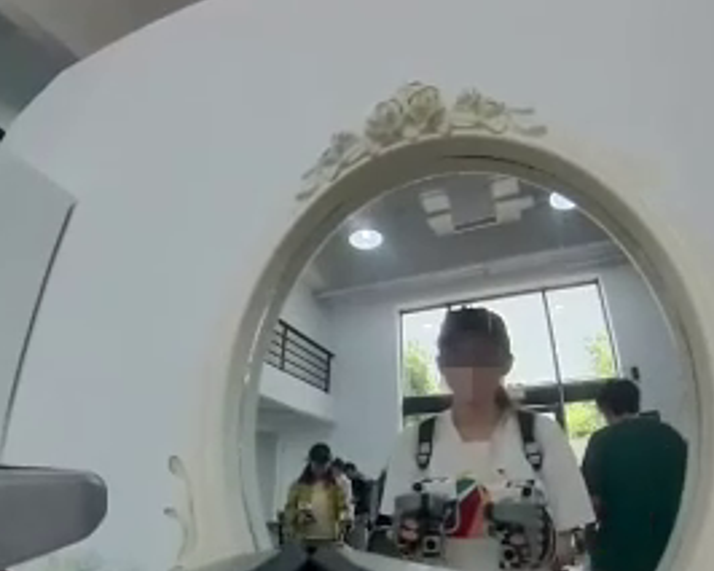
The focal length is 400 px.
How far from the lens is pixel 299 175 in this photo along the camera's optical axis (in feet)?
1.951

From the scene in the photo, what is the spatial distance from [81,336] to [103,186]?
18.88 inches

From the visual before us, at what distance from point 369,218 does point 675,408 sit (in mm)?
390

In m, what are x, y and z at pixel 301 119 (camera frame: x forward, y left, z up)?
(0.669, 0.088, 0.283)

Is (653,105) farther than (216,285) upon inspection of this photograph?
No

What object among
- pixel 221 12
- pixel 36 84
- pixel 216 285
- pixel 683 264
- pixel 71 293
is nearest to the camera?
pixel 683 264

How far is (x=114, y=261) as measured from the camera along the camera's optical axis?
2.439ft

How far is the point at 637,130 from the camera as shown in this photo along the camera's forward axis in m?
0.405

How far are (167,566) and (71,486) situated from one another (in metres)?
0.410

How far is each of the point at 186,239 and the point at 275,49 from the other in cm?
51.1

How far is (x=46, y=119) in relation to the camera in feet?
6.257

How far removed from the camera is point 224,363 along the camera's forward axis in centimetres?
44.9

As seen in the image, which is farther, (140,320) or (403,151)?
(140,320)

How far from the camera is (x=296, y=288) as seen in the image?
50.2 cm

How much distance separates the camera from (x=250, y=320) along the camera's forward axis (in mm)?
477

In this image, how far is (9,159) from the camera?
2.840ft

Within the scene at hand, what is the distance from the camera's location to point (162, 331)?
0.574 metres

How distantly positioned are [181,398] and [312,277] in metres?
0.239

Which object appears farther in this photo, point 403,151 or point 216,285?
point 216,285

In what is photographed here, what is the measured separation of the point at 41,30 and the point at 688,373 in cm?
550.2

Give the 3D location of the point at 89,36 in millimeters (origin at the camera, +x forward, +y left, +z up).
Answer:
(3779, 2922, 2982)

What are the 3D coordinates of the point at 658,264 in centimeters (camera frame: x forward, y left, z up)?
(32.9, -27.2, 2.7)

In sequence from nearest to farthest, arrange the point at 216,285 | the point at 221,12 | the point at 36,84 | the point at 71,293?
1. the point at 216,285
2. the point at 71,293
3. the point at 221,12
4. the point at 36,84
